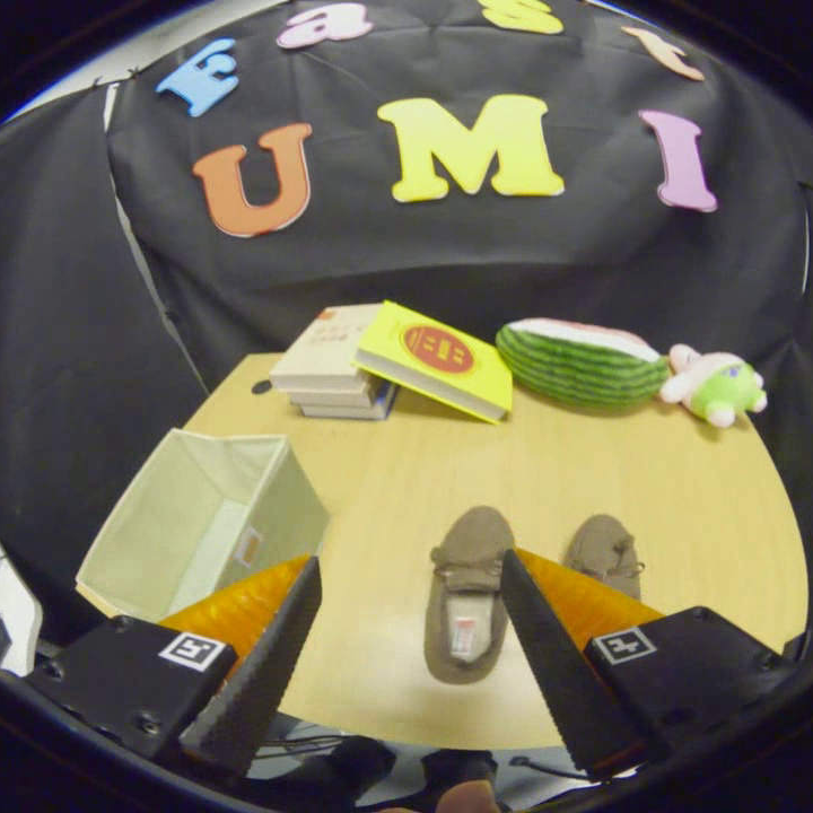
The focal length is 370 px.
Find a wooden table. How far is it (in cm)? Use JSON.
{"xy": [689, 508], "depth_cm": 39.5}
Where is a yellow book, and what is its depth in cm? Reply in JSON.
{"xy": [440, 359], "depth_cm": 60.3}
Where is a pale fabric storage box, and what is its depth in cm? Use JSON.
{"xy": [203, 525], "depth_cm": 48.9}
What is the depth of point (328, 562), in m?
0.438
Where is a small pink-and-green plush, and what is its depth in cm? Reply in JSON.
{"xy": [717, 390], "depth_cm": 45.4}
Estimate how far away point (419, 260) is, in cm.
74.5
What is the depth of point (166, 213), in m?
0.709
